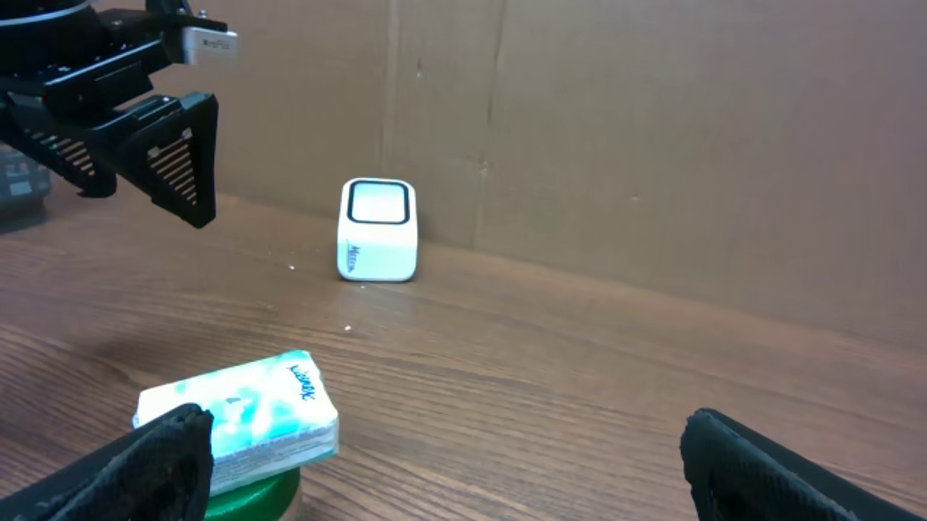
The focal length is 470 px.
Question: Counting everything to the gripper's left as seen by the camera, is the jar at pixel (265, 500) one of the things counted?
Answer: Yes.

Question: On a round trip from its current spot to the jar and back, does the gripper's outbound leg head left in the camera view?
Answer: Yes.

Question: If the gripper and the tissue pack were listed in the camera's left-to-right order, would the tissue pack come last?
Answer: No.

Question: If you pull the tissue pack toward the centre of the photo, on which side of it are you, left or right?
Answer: Right.

